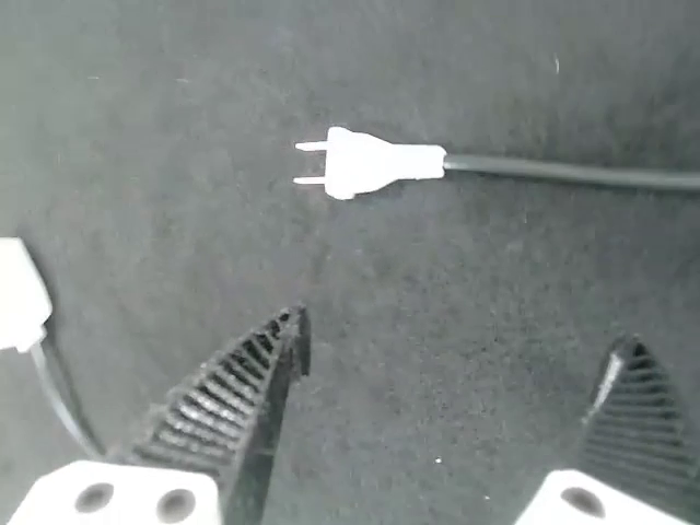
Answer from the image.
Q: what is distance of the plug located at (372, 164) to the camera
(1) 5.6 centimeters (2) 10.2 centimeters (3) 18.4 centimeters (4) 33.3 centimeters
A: (3)
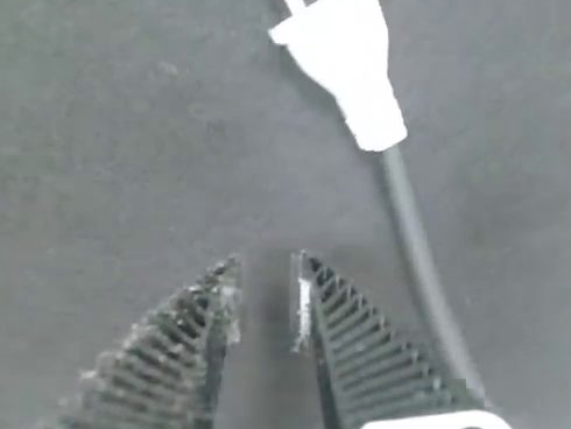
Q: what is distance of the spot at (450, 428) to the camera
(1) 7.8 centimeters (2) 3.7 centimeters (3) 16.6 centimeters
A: (1)
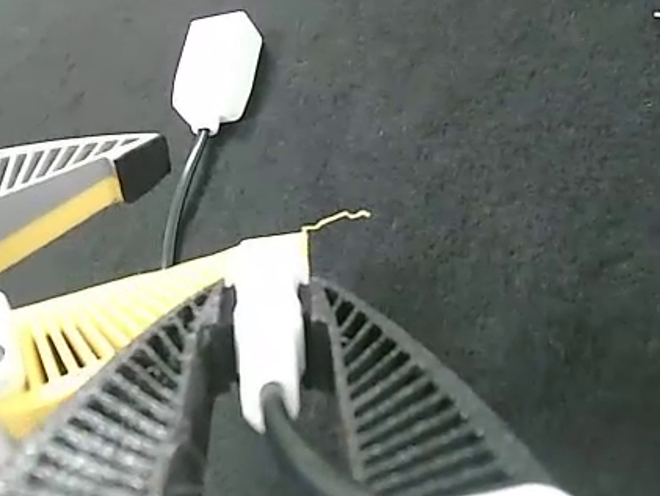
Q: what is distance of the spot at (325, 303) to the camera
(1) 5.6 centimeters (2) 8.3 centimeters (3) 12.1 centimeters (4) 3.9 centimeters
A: (3)
